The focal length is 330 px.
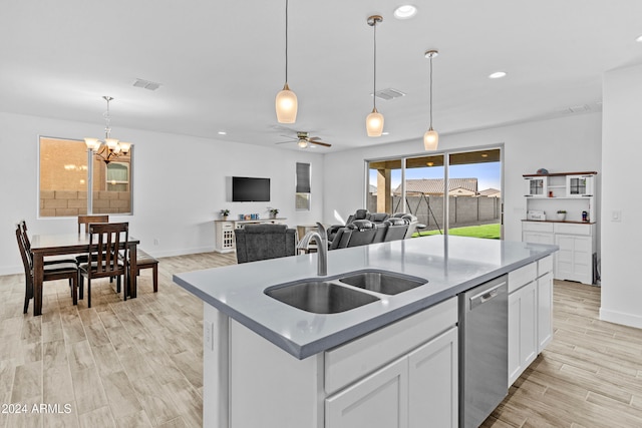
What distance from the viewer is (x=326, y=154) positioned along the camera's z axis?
989 cm

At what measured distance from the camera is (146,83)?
3943 millimetres

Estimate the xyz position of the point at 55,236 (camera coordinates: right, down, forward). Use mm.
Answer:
(-3538, 294, 4441)

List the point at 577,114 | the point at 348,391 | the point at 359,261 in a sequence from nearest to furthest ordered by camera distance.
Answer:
the point at 348,391 → the point at 359,261 → the point at 577,114

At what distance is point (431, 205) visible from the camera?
25.2ft

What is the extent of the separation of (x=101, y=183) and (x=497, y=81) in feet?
22.5

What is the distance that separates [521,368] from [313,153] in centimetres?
813

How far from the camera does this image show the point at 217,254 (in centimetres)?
743

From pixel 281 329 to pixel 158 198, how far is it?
266 inches

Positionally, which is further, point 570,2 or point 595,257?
point 595,257

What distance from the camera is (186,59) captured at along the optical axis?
10.8ft

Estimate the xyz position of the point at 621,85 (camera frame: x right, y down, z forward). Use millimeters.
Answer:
(3064, -1309, 3396)

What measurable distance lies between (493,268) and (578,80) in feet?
11.0

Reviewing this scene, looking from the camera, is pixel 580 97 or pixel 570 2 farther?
pixel 580 97

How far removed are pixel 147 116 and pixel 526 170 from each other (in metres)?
6.61

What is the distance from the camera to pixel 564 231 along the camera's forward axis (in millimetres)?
5203

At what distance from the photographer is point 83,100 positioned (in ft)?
15.2

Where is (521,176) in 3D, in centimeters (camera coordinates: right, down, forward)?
(361, -67, 600)

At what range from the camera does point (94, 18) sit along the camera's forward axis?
256cm

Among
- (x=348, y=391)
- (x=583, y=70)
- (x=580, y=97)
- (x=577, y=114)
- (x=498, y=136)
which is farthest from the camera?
(x=498, y=136)

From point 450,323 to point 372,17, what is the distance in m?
2.22

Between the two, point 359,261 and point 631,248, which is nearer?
point 359,261

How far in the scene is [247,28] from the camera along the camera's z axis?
2711 millimetres
